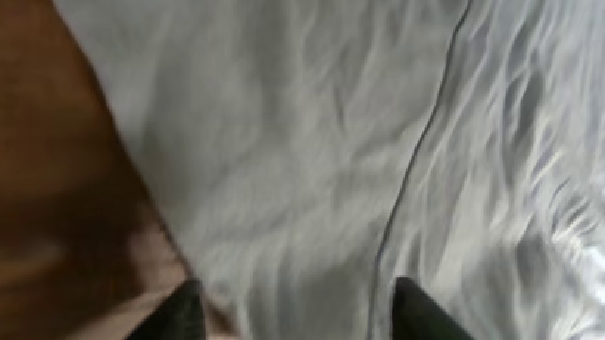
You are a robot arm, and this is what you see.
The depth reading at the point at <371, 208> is one hundred fifty millimetres.
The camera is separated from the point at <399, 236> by one hundred sixty millimetres.
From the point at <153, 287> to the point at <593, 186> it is two hundred fifty-four millimetres.
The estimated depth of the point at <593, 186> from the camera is two hundred sixty-eight millimetres.
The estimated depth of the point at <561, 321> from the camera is two hundred forty-eight millimetres.
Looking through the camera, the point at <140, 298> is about one hundred four millimetres away.
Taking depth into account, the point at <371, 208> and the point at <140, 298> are seventy-four millimetres apart.
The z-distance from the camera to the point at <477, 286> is one hundred ninety-three millimetres.
